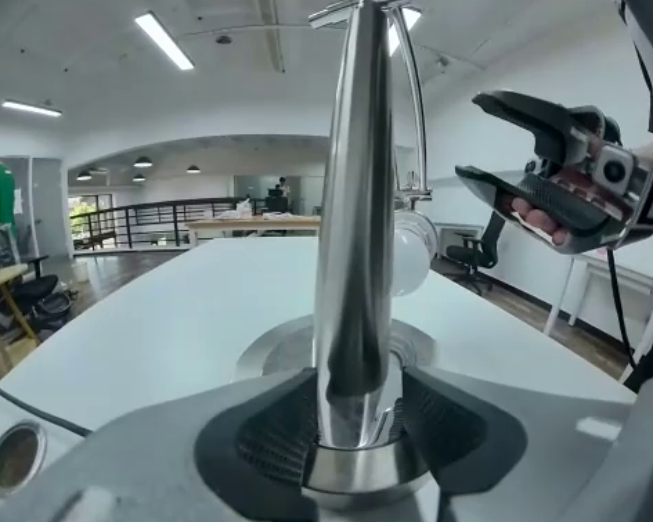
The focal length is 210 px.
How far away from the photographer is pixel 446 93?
2.640 meters

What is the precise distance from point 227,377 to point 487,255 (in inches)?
102.92

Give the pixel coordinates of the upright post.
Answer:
[357,194]

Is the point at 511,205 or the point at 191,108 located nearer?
the point at 511,205

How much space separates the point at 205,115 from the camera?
127.53 inches

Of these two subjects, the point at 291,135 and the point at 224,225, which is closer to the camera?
the point at 224,225

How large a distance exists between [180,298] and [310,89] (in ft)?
14.248

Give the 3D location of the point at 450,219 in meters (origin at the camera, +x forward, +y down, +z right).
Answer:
(3.116, -0.723, 2.079)

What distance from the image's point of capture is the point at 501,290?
2037 mm

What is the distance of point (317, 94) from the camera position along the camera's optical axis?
327.3cm

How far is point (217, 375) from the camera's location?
0.164m

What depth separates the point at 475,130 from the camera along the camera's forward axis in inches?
86.28

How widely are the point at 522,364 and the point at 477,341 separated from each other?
0.184ft

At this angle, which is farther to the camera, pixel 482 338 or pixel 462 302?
pixel 462 302

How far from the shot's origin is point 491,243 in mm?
1863

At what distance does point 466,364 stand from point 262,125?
4.347 m

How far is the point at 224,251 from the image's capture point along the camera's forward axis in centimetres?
60.9

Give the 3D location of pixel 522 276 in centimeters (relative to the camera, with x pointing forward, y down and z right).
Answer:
(178.5, 16.8, 224.2)
